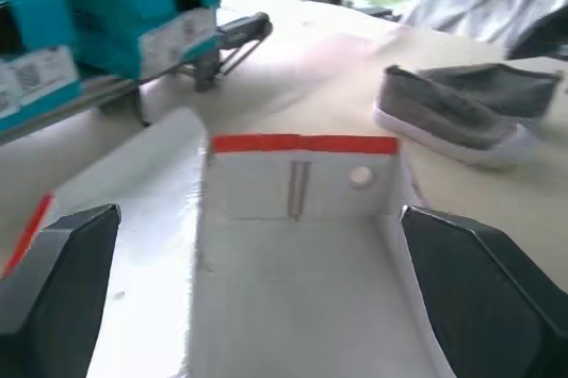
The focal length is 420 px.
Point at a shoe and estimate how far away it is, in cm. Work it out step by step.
Pixel: (417, 108)
Endpoints: (380, 92), (528, 156)
Apparent span = sqrt((528 - 380)^2 + (156 - 92)^2) = 161 px
Actual span: about 15.6 cm
Depth = focal length * actual span / apparent span = 420 * 15.6 / 161 = 40.7 cm
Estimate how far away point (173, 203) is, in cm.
24.7
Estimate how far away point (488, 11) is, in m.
1.00
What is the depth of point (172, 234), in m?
0.23
